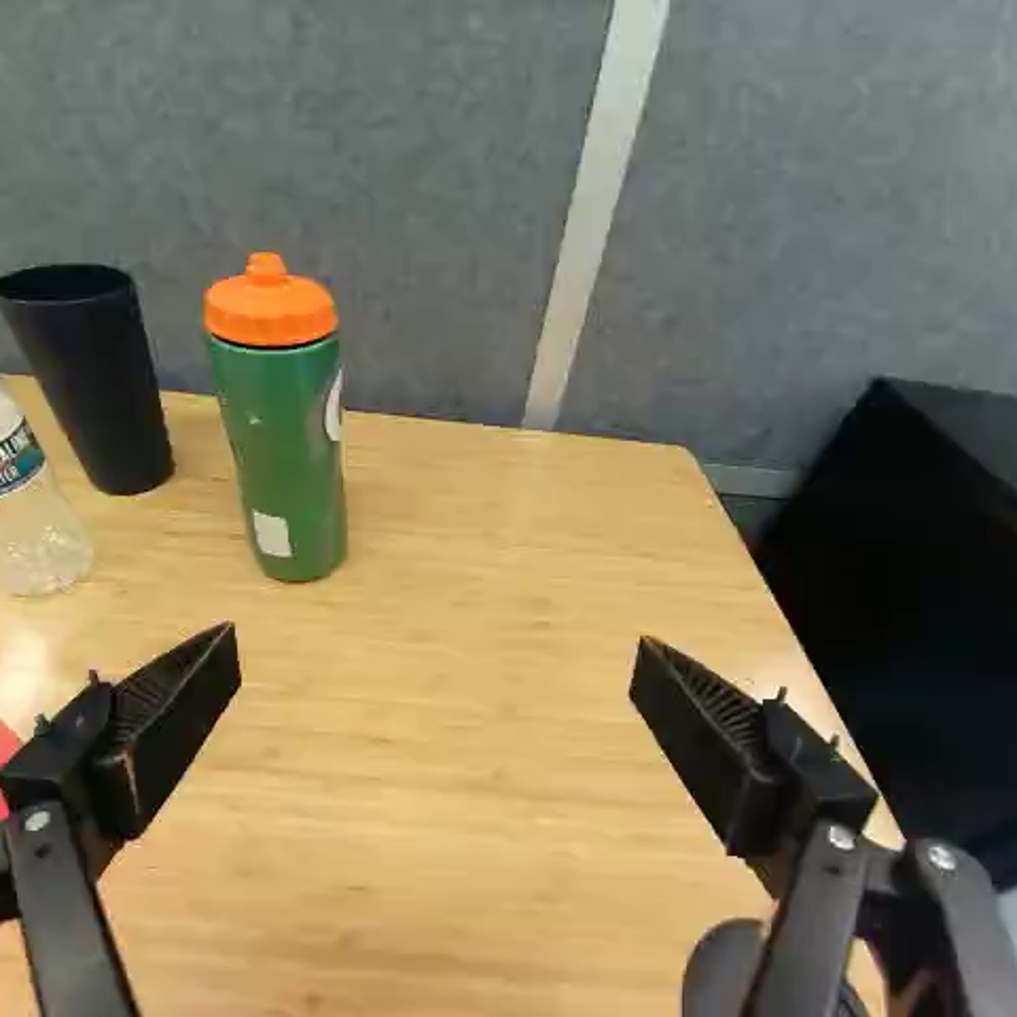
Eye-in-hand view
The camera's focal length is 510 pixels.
**Question:** Figure out whether the black cup or the green bottle is nearer the camera.
**Answer:** The green bottle

**Question:** Please estimate the real-world length of the green bottle, taking its longest visible dimension. [cm]
**Answer:** 21.5 centimetres

**Question:** Give me the width of the green bottle, please. [cm]
**Answer:** 6.9 centimetres

